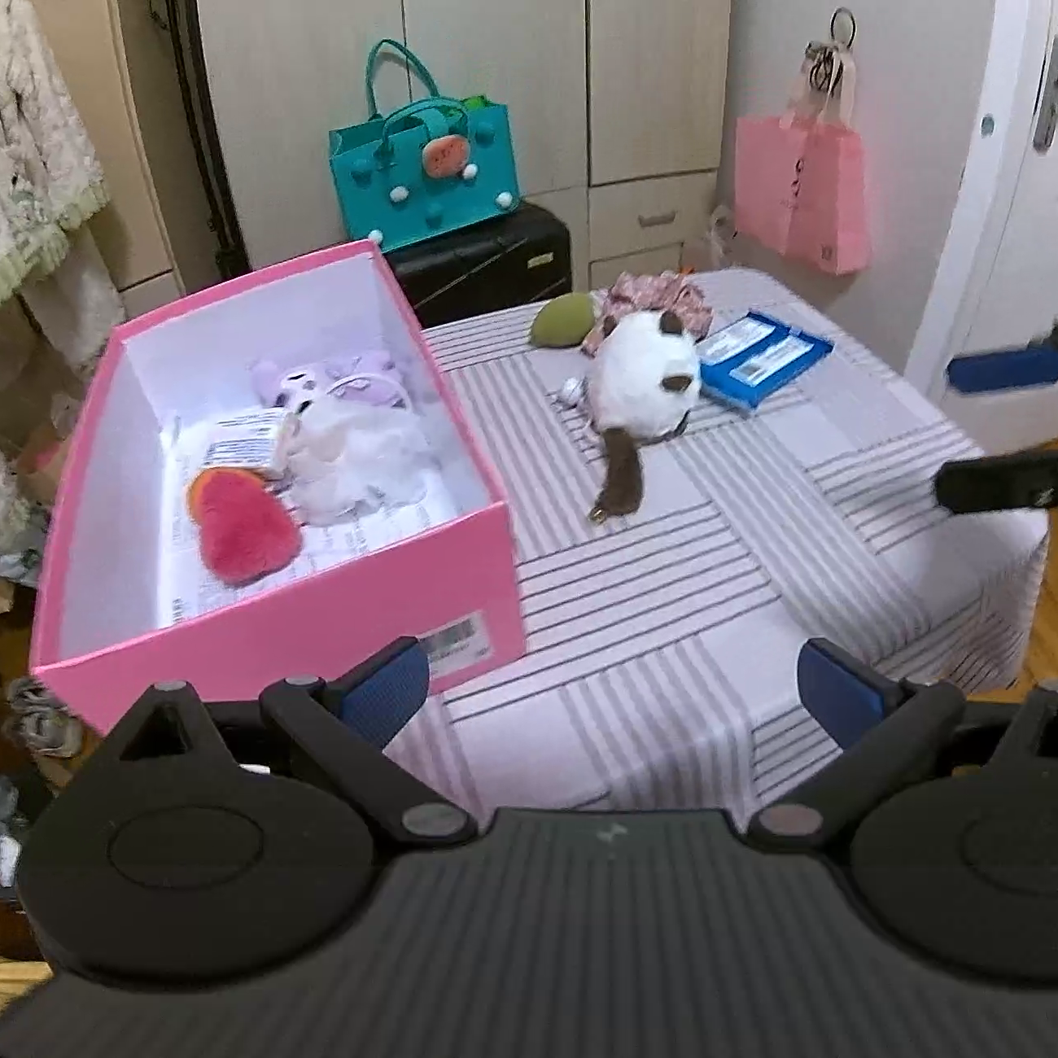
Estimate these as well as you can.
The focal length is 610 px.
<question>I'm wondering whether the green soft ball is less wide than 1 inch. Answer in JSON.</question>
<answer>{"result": false}</answer>
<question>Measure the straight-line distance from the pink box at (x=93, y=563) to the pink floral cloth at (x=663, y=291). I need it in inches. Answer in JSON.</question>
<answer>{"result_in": 17.0}</answer>
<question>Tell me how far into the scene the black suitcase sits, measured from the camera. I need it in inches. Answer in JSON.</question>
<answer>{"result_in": 37.1}</answer>
